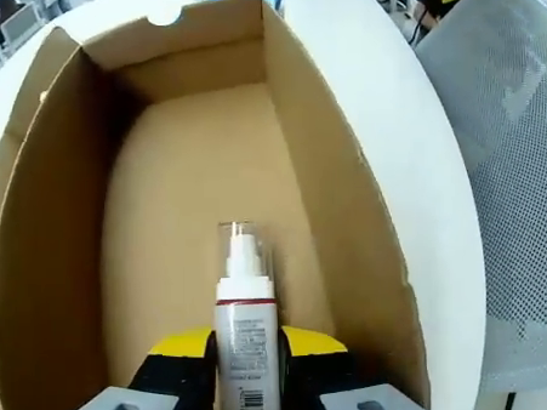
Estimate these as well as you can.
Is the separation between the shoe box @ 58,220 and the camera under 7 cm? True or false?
false
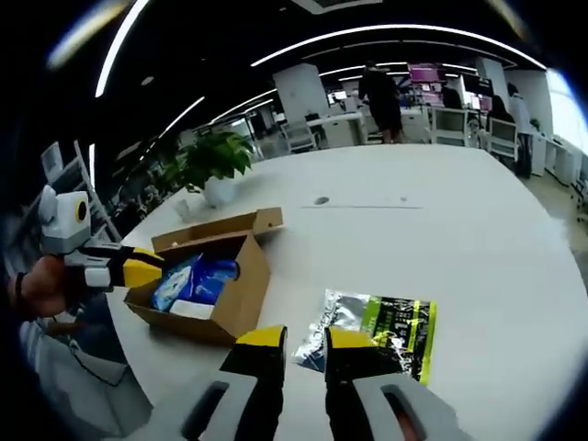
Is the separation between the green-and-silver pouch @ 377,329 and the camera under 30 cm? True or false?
true
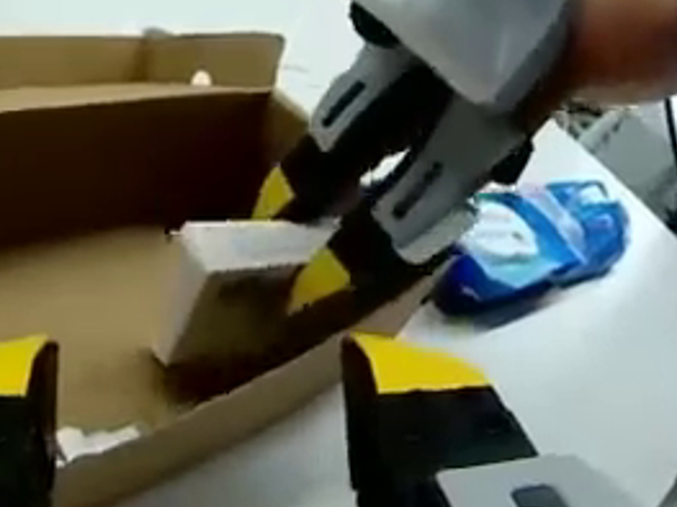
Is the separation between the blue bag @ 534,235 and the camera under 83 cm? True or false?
true
